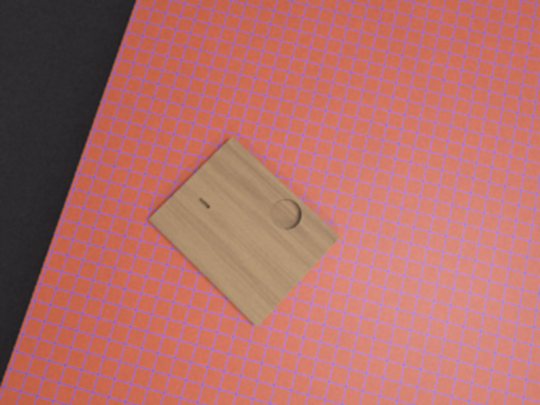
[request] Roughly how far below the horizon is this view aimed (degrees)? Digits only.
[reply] 81
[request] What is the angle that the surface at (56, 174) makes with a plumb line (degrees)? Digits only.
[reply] 0
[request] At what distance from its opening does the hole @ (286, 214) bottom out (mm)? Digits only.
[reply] 7
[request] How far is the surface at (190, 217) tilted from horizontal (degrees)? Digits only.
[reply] 0
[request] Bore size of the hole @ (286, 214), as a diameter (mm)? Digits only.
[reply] 33
